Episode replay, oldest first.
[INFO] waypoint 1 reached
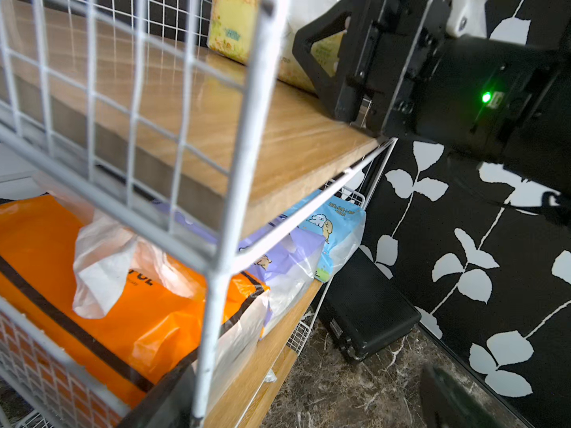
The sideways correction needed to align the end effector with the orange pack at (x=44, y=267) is 12.9 cm left.
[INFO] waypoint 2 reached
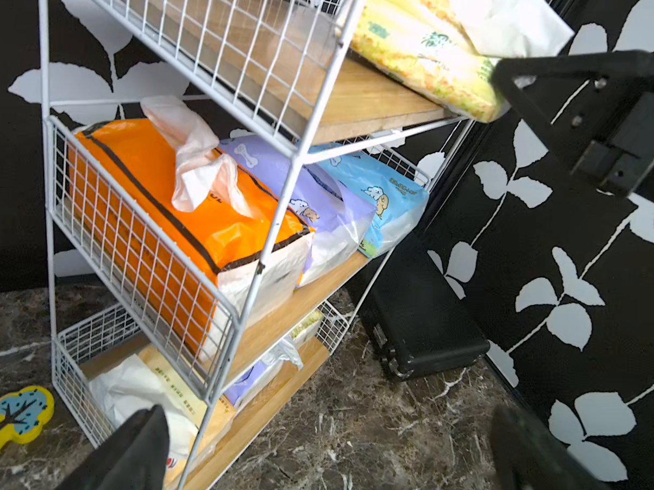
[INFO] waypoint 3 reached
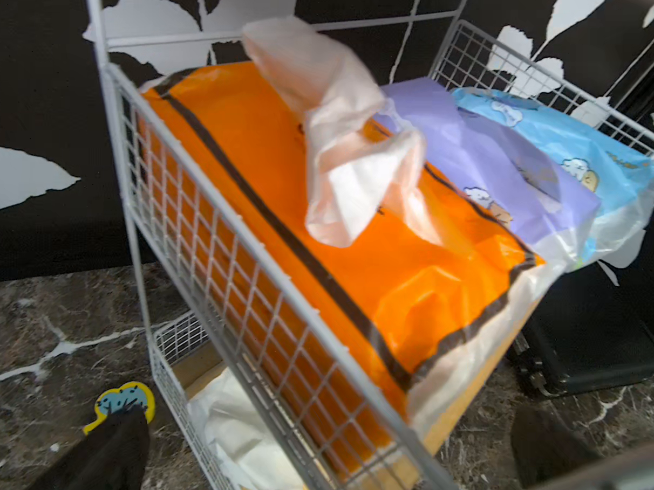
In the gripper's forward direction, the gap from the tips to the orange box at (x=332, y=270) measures 3.0 cm.
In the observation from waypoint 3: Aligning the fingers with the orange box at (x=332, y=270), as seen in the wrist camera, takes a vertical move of 2.5 cm up.
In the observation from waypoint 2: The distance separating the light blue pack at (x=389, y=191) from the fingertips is 30.5 cm.
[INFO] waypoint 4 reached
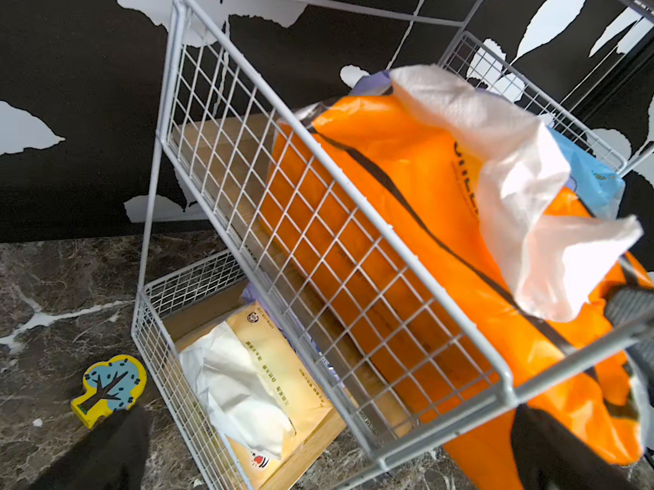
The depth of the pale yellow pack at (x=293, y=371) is 33.8 cm.
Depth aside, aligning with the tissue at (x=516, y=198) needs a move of 6.0 cm right and 3.9 cm up.
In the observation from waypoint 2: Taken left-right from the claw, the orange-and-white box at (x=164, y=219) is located 9.9 cm left.
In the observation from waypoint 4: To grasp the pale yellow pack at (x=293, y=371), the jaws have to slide left.
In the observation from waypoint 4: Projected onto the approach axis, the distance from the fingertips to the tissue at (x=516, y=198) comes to 5.0 cm.
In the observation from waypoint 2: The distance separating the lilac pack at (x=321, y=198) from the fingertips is 23.4 cm.
